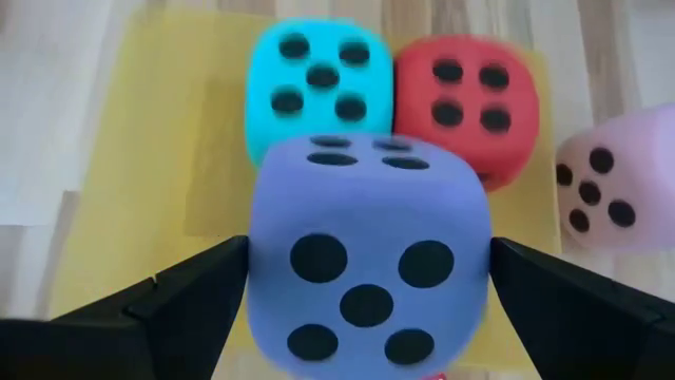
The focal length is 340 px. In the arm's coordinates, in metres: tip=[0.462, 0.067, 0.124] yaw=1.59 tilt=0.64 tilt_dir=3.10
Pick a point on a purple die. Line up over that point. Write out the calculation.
Purple die: at (369, 233)
Going straight down, the gripper lands at: (372, 248)
Offset right in the picture ≈ -0.002 m
Offset up in the picture ≈ 0.003 m
Picture right, in the arm's axes = (cos(yaw), sin(yaw)) = (cos(1.59), sin(1.59)) = (-0.019, 1.000)
Picture up, in the arm's axes = (-sin(yaw), cos(yaw)) = (-1.000, -0.019)
Move = offset right * picture right + offset up * picture up = -0.002 * (-0.019, 1.000) + 0.003 * (-1.000, -0.019) = (-0.003, -0.002) m
Target = tip + move = (0.462, 0.067) + (-0.003, -0.002) = (0.459, 0.065) m
Distance to move = sqrt((-0.003)^2 + (-0.002)^2) = 0.004 m
Lined up to begin with (within 0.02 m)? 0.004 < 0.02, so yes
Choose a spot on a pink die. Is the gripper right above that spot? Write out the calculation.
Pink die: at (615, 162)
Going straight down, the gripper lands at: (372, 248)
Offset right in the picture ≈ 0.146 m
Offset up in the picture ≈ 0.056 m
Picture right, in the arm's axes = (cos(yaw), sin(yaw)) = (cos(1.59), sin(1.59)) = (-0.019, 1.000)
Picture up, in the arm's axes = (-sin(yaw), cos(yaw)) = (-1.000, -0.019)
Move = offset right * picture right + offset up * picture up = 0.146 * (-0.019, 1.000) + 0.056 * (-1.000, -0.019) = (-0.059, 0.145) m
Target = tip + move = (0.462, 0.067) + (-0.059, 0.145) = (0.403, 0.212) m
Distance to move = sqrt((-0.059)^2 + 0.145^2) = 0.157 m
Lined up (within 0.02 m)? 0.157 >= 0.02, so no
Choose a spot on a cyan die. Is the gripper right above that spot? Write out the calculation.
Cyan die: at (320, 80)
Going straight down, the gripper lands at: (372, 248)
Offset right in the picture ≈ -0.019 m
Offset up in the picture ≈ 0.093 m
Picture right, in the arm's axes = (cos(yaw), sin(yaw)) = (cos(1.59), sin(1.59)) = (-0.019, 1.000)
Picture up, in the arm's axes = (-sin(yaw), cos(yaw)) = (-1.000, -0.019)
Move = offset right * picture right + offset up * picture up = -0.019 * (-0.019, 1.000) + 0.093 * (-1.000, -0.019) = (-0.093, -0.021) m
Target = tip + move = (0.462, 0.067) + (-0.093, -0.021) = (0.369, 0.046) m
Distance to move = sqrt((-0.093)^2 + (-0.021)^2) = 0.095 m
Lined up (within 0.02 m)? 0.095 >= 0.02, so no
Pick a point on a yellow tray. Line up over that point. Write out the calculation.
Yellow tray: at (172, 177)
Going straight down, the gripper lands at: (372, 248)
Offset right in the picture ≈ -0.126 m
Offset up in the picture ≈ 0.063 m
Picture right, in the arm's axes = (cos(yaw), sin(yaw)) = (cos(1.59), sin(1.59)) = (-0.019, 1.000)
Picture up, in the arm's axes = (-sin(yaw), cos(yaw)) = (-1.000, -0.019)
Move = offset right * picture right + offset up * picture up = -0.126 * (-0.019, 1.000) + 0.063 * (-1.000, -0.019) = (-0.061, -0.127) m
Target = tip + move = (0.462, 0.067) + (-0.061, -0.127) = (0.401, -0.060) m
Distance to move = sqrt((-0.061)^2 + (-0.127)^2) = 0.141 m
Lined up to begin with (within 0.02 m)? 0.141 >= 0.02, so no
